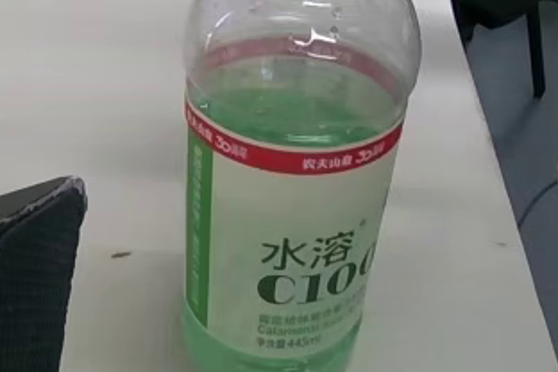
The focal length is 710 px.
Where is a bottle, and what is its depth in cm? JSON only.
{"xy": [301, 40], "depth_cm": 16.6}
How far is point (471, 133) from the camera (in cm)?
36.5
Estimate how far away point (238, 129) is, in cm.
17.5
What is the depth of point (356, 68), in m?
0.168
